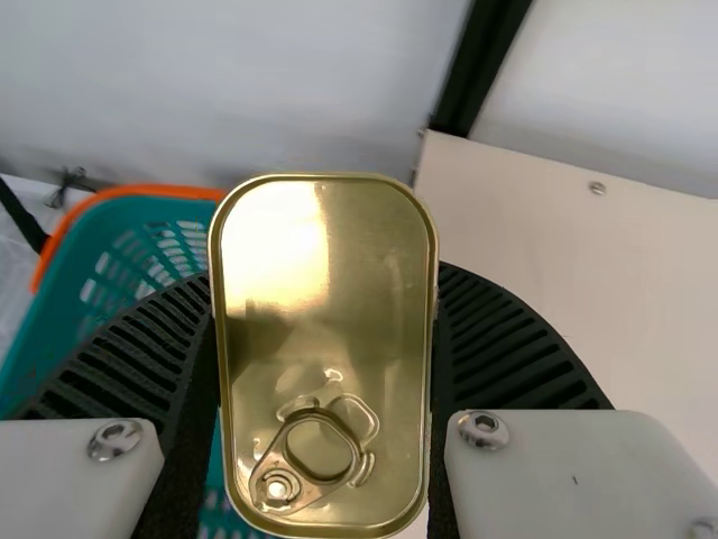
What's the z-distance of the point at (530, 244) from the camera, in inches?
15

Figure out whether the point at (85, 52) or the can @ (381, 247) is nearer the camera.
can @ (381, 247)

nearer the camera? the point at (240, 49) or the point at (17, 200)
point at (240, 49)

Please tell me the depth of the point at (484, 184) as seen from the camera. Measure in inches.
16

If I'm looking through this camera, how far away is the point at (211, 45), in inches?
18

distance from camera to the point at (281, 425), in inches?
4

